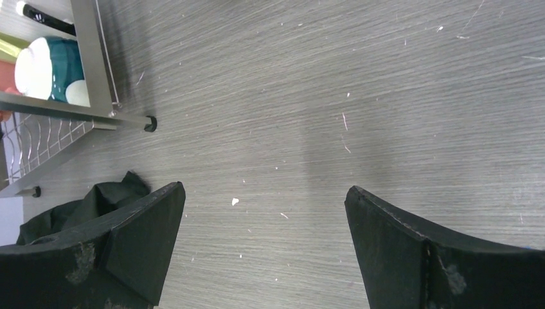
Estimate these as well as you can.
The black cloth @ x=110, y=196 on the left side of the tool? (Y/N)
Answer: Y
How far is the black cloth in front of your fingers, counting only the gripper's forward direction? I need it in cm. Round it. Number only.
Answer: 12
